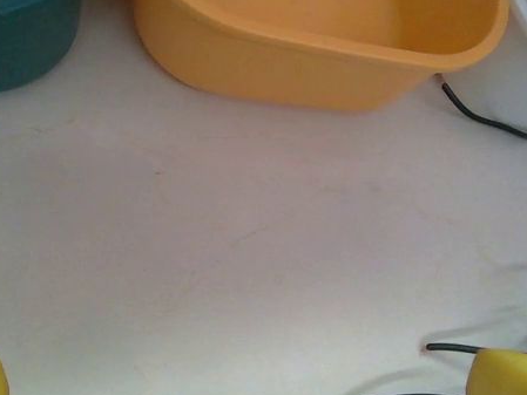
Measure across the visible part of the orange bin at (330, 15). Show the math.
Real span ≈ 15.4 cm
Edge pixels: (135, 16), (506, 16)
Span in the image = 506 - 135 = 371 px
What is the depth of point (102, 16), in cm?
21.1
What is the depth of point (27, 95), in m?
0.191
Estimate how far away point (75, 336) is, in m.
0.170
